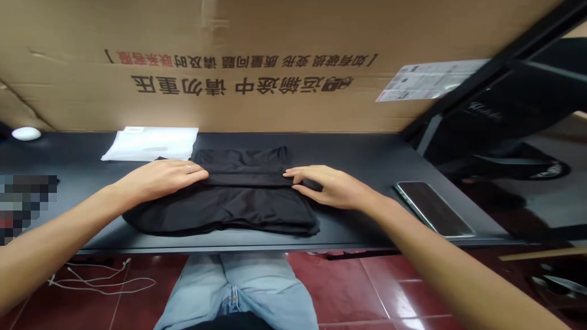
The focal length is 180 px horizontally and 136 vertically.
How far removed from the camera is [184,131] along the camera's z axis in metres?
0.416

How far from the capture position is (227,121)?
0.484m

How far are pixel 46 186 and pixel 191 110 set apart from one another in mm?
405

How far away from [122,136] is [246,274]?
20.17 inches

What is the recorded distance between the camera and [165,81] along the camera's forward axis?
31.2 centimetres

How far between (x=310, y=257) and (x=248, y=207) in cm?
94.9

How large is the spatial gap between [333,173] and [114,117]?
560 millimetres

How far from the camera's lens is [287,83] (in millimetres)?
418

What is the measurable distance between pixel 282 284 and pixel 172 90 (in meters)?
0.563

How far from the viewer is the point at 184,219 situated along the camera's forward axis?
25.7 centimetres

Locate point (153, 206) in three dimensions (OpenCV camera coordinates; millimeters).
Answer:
(-237, 96, 257)

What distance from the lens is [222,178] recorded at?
0.347 metres

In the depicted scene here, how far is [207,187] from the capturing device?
320 millimetres

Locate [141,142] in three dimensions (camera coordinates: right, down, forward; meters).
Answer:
(-0.357, -0.077, 0.353)

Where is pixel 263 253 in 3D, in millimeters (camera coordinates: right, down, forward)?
(-60, 245, 373)

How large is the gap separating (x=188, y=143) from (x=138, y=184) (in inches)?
8.58

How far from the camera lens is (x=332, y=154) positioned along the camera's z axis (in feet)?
2.205

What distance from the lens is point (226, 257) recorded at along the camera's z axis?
0.380m
